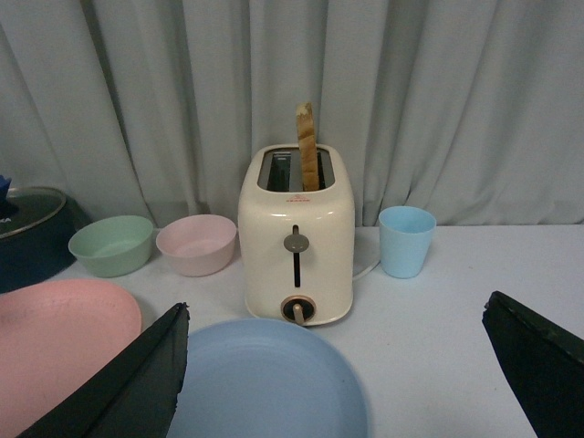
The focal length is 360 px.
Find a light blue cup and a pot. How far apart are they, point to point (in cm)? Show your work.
Light blue cup: pixel (404, 250), depth ≈ 47.7 cm
Pot: pixel (37, 228), depth ≈ 49.2 cm
Difference in the image plane ≈ 49.6 cm
Depth difference = 49.2 - 47.7 = 1.5 cm
Distance = √(difference in the image plane² + depth difference²) = √(49.6² + 1.5²) = 49.6 cm
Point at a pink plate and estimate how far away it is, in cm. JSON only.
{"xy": [64, 328], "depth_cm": 44.0}
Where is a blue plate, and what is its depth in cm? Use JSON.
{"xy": [265, 378], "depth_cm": 36.8}
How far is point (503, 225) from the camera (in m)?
0.621
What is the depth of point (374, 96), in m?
0.491
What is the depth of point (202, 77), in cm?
47.4
